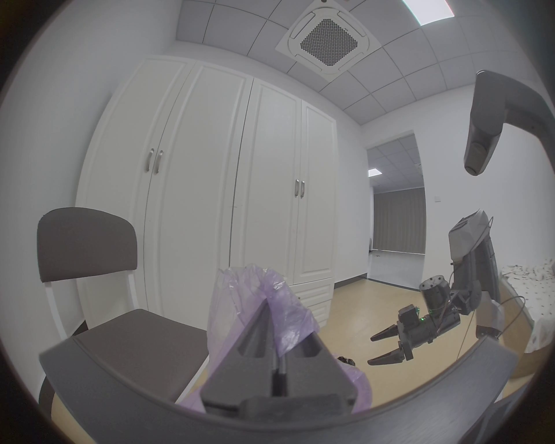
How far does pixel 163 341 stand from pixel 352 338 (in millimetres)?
1189

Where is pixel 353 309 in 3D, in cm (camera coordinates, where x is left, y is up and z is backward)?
(-79.9, -90.4, -133.4)

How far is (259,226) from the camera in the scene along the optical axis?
30.94 inches

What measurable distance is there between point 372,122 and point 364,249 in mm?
2386

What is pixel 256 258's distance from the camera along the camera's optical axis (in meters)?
0.777

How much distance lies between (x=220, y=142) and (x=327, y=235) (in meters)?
0.901

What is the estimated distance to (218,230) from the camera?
0.681 metres

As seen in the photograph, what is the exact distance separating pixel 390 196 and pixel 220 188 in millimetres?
6747

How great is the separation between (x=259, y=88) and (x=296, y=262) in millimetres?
1159

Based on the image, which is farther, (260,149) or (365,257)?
(365,257)

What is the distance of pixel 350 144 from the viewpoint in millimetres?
2184

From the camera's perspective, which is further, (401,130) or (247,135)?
(401,130)

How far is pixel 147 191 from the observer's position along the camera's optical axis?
0.518m

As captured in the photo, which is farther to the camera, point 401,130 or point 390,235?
point 390,235

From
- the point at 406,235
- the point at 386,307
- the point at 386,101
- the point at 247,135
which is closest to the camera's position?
the point at 247,135

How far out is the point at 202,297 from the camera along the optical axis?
2.066ft

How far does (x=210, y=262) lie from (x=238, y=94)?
959 mm

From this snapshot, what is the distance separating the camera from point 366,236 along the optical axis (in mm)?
2351

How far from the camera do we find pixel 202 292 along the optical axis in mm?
633

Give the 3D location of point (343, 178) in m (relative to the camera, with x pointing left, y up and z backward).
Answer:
(-0.962, 0.651, -2.028)

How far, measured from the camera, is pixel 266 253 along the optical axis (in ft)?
2.644

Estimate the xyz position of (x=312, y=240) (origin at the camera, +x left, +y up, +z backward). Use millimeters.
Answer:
(-233, -119, -975)

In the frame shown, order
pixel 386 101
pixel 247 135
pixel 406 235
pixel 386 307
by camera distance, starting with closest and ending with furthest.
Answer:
pixel 247 135
pixel 386 307
pixel 386 101
pixel 406 235
